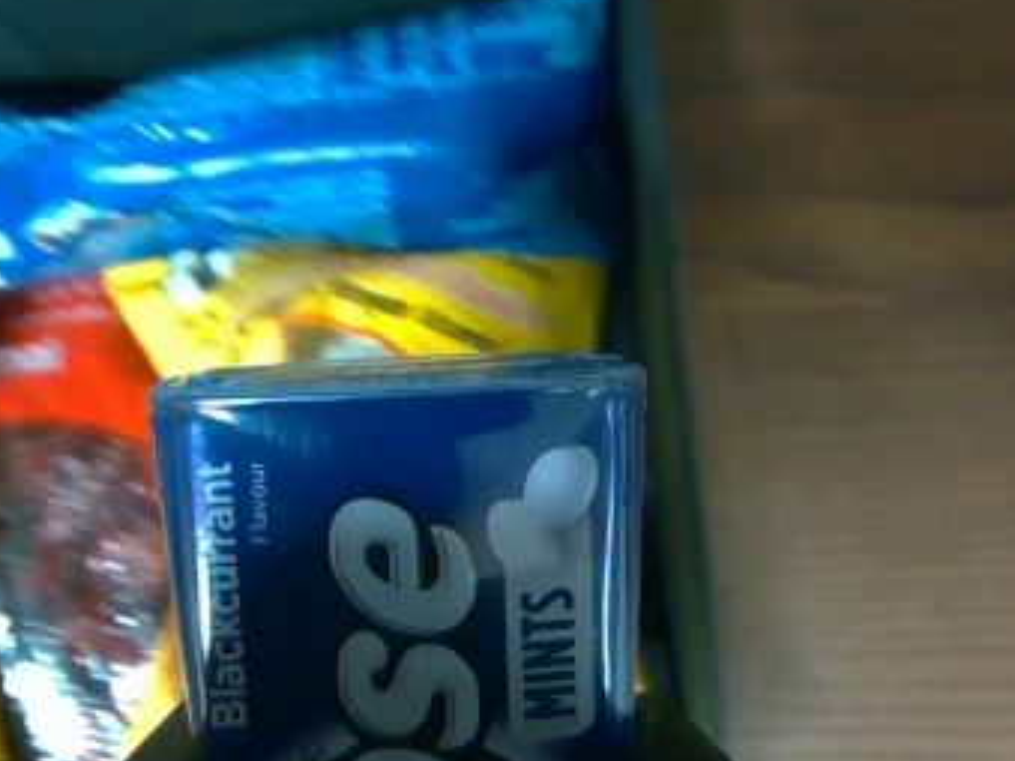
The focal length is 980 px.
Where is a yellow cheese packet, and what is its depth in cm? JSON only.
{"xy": [267, 304], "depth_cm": 18.3}
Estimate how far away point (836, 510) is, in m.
0.209
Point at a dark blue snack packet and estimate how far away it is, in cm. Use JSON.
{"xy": [408, 495], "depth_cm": 7.4}
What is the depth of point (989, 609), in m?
0.203
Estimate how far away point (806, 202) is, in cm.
21.6
